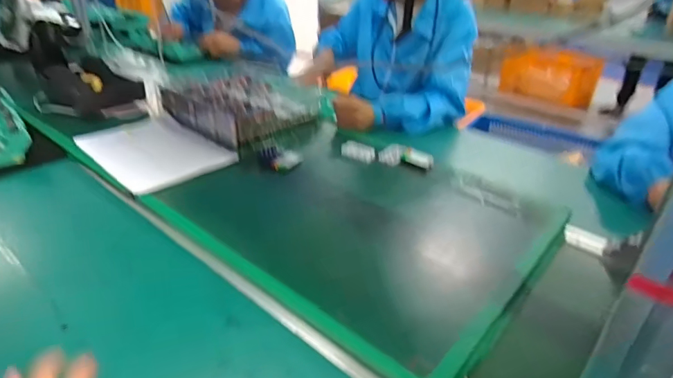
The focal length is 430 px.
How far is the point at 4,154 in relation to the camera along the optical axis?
84.3cm

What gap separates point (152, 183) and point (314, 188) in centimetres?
36.6

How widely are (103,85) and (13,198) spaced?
17.27 inches

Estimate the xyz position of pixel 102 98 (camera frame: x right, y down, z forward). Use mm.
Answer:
(-569, -220, 1059)

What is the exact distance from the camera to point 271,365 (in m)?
0.487

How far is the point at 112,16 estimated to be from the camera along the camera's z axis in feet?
5.861

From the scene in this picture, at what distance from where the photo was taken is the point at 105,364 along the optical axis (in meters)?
0.475

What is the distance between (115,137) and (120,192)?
31.5 centimetres

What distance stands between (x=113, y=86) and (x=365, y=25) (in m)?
0.703

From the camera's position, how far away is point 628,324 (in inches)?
10.14

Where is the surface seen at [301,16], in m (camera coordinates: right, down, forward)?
(-0.198, -0.977, 2.467)

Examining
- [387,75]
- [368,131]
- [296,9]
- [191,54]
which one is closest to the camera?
[368,131]

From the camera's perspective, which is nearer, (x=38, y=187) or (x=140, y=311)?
(x=140, y=311)

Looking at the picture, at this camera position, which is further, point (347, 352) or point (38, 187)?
point (38, 187)

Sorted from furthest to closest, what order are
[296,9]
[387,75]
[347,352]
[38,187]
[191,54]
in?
[296,9], [191,54], [387,75], [38,187], [347,352]

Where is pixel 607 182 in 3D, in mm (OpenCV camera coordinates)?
(517, -13, 828)

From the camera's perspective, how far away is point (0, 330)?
50.3cm

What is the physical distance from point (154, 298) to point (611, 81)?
2.590m

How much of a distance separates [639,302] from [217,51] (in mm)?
1517

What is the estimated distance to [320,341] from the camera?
0.510m

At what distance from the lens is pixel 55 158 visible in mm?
854

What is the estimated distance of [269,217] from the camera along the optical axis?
904mm

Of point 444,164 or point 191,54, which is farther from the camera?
point 191,54
